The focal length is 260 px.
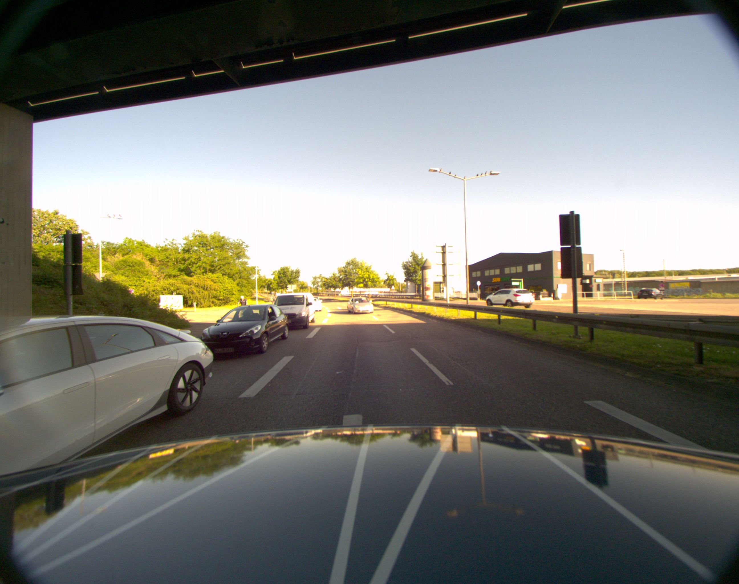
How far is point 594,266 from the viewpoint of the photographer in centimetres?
4221

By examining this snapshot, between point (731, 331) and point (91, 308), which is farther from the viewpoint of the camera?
point (91, 308)

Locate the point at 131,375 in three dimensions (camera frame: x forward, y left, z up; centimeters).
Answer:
(291, 268, -90)

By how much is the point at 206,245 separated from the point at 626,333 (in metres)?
60.7

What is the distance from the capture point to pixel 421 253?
52.5 metres

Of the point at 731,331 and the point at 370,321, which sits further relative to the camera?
the point at 370,321

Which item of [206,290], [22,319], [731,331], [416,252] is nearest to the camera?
[22,319]

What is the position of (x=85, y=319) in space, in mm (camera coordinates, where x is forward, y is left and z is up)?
(9140, 10060, -875)

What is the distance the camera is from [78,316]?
9162 mm

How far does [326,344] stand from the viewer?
30.2 ft

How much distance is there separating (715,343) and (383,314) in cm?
1780

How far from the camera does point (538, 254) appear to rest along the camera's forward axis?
133 ft

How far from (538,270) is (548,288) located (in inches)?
129

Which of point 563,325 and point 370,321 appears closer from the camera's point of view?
point 563,325

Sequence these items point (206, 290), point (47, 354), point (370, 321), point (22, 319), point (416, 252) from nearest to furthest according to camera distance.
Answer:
1. point (47, 354)
2. point (22, 319)
3. point (370, 321)
4. point (206, 290)
5. point (416, 252)

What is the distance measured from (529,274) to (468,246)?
3027cm

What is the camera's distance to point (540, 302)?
1858 cm

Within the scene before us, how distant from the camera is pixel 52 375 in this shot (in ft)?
7.63

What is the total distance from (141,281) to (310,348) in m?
47.2

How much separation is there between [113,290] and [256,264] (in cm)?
5115

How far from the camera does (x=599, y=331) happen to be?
5.74 metres

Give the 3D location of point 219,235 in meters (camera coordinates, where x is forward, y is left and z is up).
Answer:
(54.90, 31.93, 12.64)

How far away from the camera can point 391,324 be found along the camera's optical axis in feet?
47.1
